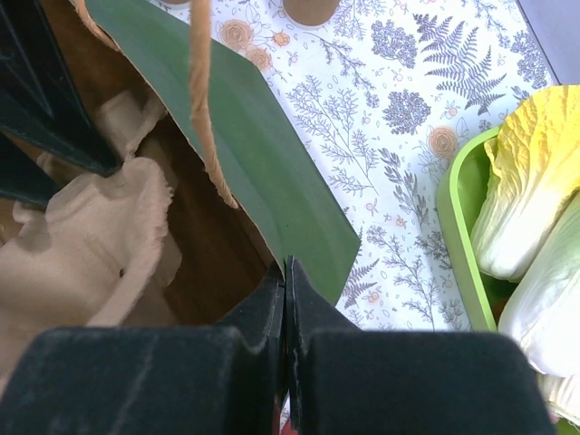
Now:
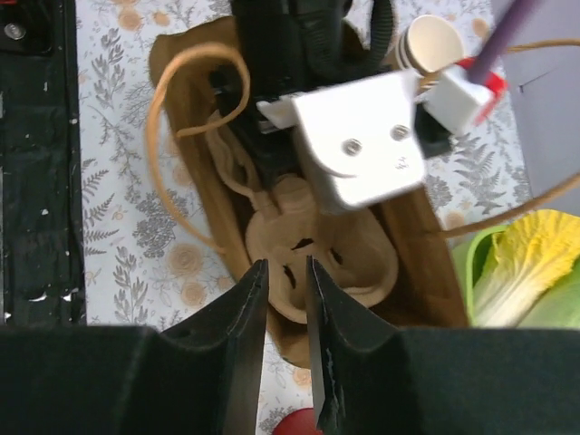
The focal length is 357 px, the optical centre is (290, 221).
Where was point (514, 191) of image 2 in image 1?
[518, 68]
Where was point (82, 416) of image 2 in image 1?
on the gripper
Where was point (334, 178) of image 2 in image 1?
out of view
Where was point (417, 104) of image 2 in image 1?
out of view
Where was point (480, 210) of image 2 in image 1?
[475, 111]
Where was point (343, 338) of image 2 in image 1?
on the gripper
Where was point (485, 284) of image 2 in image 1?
[490, 207]
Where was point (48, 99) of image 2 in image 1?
out of view
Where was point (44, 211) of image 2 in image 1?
out of view
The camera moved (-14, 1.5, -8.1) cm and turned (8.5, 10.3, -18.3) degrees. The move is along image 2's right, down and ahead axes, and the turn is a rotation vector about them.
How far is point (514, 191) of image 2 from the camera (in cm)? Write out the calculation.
In image 1: (518, 68)
Lens distortion: small
With the camera's turn undone = (518, 68) rotated by (-8.5, -10.3, 18.3) degrees = (454, 196)
Shift in x = 454 − 514 = -60 px
Pixels from centre = 454 − 290 = 164 px
Depth = (focal length × move right − pixels from centre × move ahead) / shift = (357 × (-14) − 164 × (-8.1)) / (-60) = (-4998 − (-1328.4)) / (-60) = -3669.6 / (-60) = 61.2 cm
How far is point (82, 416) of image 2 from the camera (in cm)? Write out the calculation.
In image 1: it moves with the camera, so can't triangulate
Depth ≈ 3.0 cm
